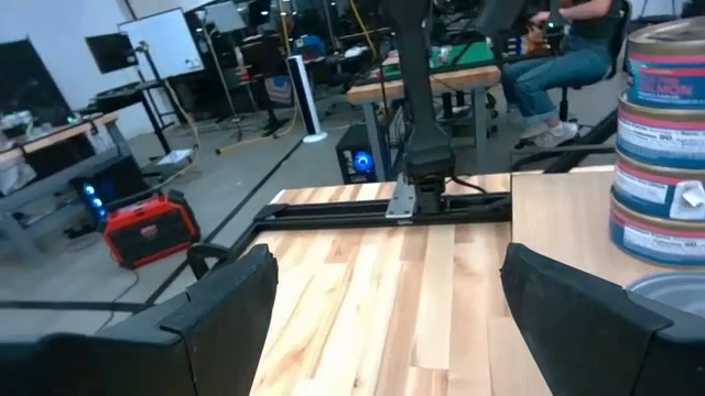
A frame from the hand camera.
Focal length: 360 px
- Is the blue-and-red-labelled tin at (x=662, y=241) more or less of a hazard to an arm working on the right side of the view than to one on the left?
(1) more (2) less
- 1
- If the image were rotated by two quarter turns, would the blue-and-red-labelled tin at (x=662, y=241) sit on the left or right?
(1) right (2) left
- 2
